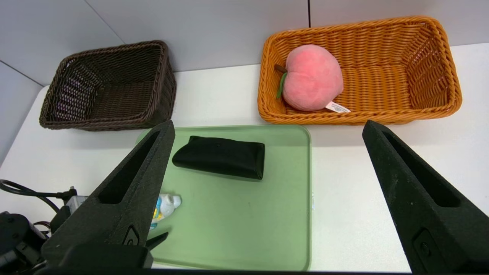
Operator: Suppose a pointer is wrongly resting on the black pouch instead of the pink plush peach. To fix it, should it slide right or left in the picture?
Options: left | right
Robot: right
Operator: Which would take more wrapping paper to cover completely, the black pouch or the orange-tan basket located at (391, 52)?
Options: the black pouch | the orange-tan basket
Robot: the orange-tan basket
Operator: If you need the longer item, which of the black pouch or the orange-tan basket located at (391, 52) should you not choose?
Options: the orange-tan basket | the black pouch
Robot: the black pouch
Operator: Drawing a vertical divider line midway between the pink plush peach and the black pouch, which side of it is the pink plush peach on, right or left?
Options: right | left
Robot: right
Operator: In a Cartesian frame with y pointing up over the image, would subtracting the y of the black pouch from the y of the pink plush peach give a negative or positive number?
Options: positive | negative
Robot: positive
